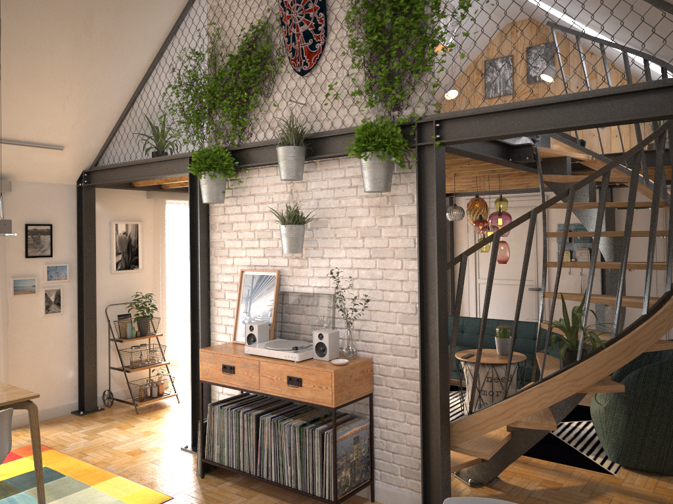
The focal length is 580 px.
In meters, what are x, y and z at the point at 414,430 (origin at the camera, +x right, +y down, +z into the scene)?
(0.50, 1.32, 3.76)

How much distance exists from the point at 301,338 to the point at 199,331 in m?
1.15

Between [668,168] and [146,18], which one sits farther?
[668,168]

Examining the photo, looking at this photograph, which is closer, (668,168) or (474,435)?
(474,435)

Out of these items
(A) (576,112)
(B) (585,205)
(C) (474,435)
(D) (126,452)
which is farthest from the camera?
(D) (126,452)

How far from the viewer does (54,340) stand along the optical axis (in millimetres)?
5906

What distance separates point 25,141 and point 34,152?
18cm

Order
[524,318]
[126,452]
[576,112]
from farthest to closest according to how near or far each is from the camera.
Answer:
[524,318] > [126,452] > [576,112]

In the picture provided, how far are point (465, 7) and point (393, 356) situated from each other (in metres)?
2.24

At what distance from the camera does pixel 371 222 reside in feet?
13.0

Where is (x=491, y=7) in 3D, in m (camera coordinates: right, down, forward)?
(2.03, -2.88, 7.63)

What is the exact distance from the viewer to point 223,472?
443 cm

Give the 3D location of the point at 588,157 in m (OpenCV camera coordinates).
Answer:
(2.24, -0.62, 5.18)

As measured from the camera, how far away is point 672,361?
4.13m

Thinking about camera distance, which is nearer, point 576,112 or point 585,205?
point 576,112

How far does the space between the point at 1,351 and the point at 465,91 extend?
6.74 m

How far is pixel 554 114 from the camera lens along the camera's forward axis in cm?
319

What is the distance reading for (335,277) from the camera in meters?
3.96

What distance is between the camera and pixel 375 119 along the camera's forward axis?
3925 mm

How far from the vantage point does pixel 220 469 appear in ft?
14.7

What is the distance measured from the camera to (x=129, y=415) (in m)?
5.92

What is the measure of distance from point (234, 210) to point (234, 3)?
5.61ft

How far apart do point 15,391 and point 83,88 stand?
2667mm
